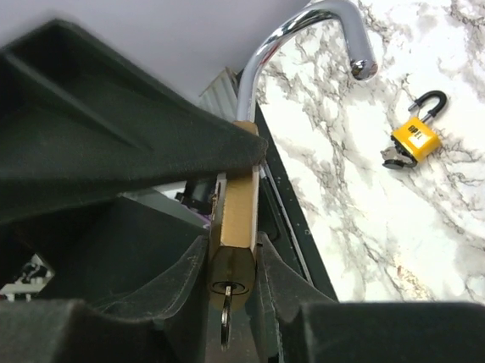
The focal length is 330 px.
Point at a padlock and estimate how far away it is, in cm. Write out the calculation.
Position in the image: (415, 140)
Opposite edges: (396, 169), (445, 94)
Size in pixels = √((445 − 396)² + (169 − 94)²) = 90 px
True size ≈ 10.5 cm
Depth = focal length × true size ÷ size in pixels = 330 × 10.5 ÷ 90 = 38.5 cm
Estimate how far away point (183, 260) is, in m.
0.11
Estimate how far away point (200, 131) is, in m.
0.11
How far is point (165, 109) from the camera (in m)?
0.11
